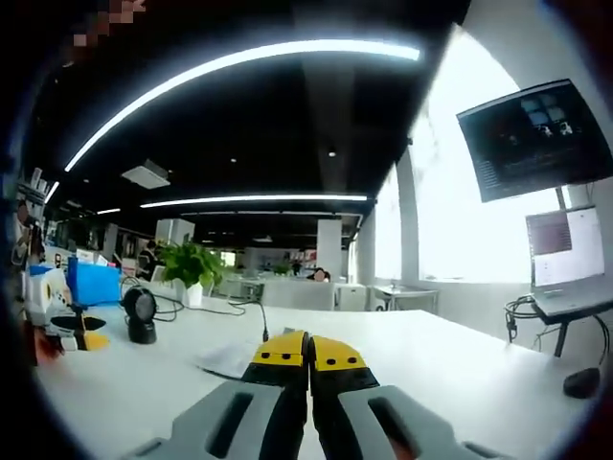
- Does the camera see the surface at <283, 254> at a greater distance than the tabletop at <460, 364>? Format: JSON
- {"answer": true}
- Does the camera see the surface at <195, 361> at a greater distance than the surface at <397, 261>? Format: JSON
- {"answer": false}
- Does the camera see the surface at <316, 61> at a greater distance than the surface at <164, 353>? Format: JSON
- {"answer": true}
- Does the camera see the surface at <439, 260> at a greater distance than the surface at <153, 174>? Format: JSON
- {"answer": false}
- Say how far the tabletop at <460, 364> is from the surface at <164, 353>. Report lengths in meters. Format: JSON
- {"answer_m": 0.66}
